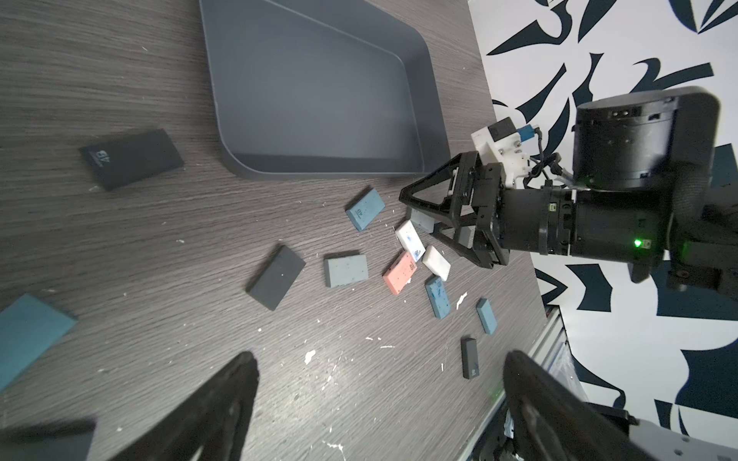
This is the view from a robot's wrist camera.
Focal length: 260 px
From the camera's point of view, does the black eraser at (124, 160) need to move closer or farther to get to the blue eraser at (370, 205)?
farther
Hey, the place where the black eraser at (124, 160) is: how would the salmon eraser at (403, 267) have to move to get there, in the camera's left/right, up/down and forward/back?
left: 0.195 m, up: 0.087 m, back: 0.140 m
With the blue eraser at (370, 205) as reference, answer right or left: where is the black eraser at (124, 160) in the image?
left
